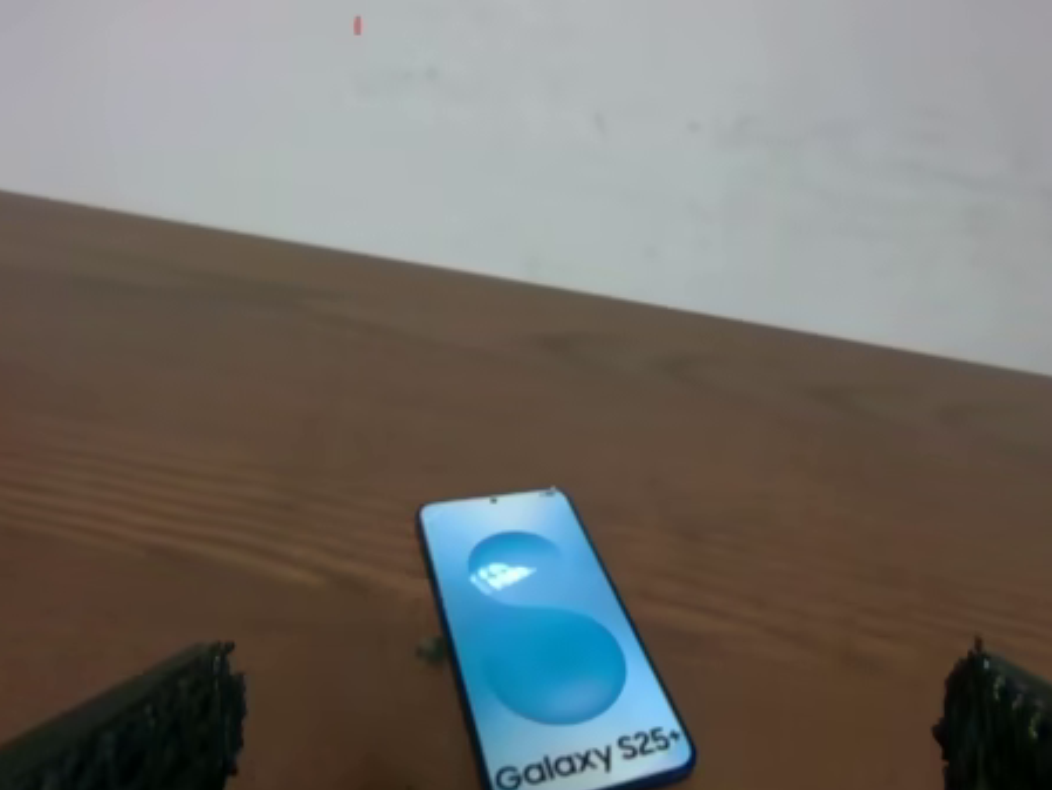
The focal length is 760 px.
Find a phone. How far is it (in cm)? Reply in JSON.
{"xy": [579, 734], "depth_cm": 26.7}
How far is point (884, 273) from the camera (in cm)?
59.9
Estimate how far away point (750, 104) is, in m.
0.54
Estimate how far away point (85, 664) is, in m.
0.27
